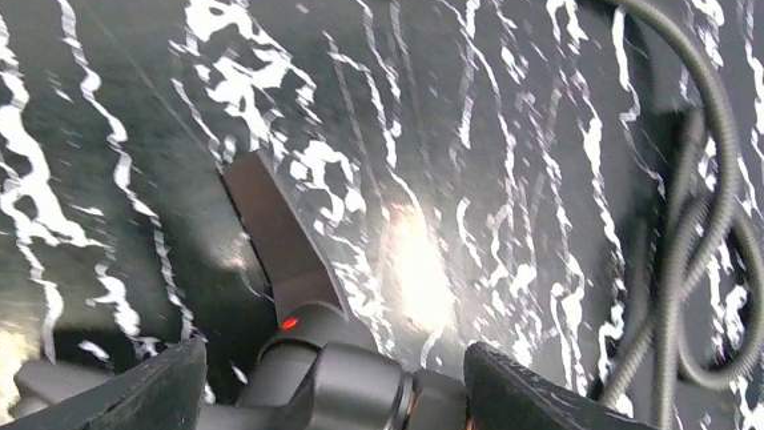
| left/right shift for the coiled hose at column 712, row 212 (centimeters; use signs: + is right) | 24.8 |
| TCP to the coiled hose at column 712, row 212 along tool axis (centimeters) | 17.6 |
